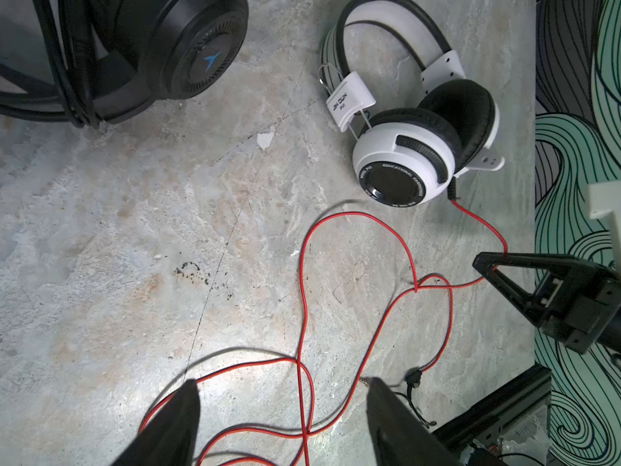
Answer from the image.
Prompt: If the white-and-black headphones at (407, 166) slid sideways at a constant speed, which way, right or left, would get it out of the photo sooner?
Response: right

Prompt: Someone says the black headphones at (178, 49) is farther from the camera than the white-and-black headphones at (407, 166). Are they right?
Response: no

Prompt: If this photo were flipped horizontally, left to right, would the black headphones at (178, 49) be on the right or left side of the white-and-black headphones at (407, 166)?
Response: right

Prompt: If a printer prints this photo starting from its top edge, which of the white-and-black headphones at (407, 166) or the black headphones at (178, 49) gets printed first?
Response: the black headphones

